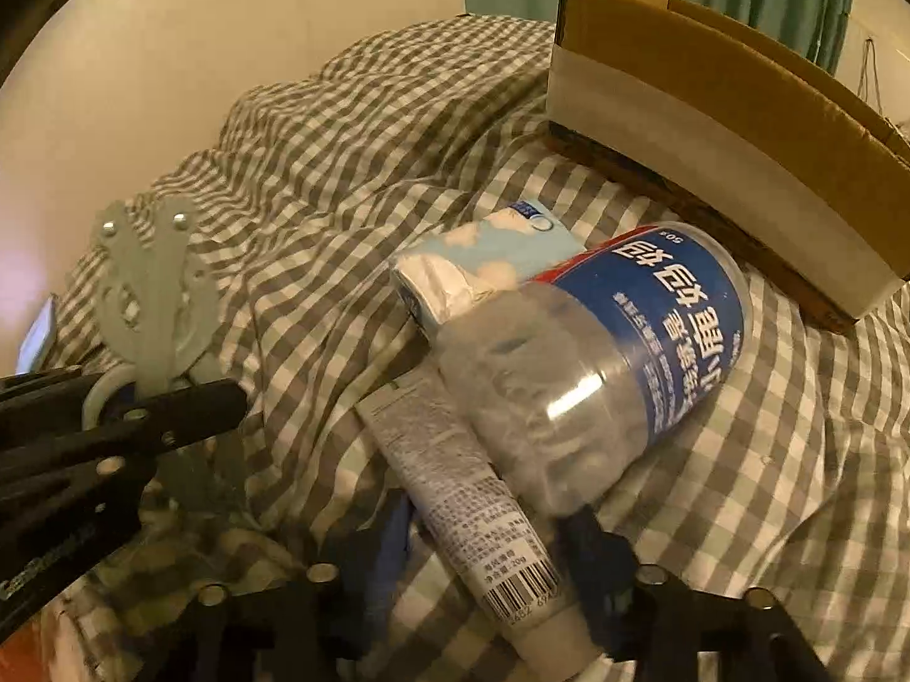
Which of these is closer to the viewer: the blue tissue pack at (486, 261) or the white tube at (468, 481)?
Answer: The white tube
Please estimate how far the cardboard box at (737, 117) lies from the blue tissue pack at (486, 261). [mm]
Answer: 133 mm
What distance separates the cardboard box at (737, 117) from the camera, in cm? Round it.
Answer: 11 cm
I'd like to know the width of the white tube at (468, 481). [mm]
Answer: 26 mm
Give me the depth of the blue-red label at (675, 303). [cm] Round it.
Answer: 9 cm
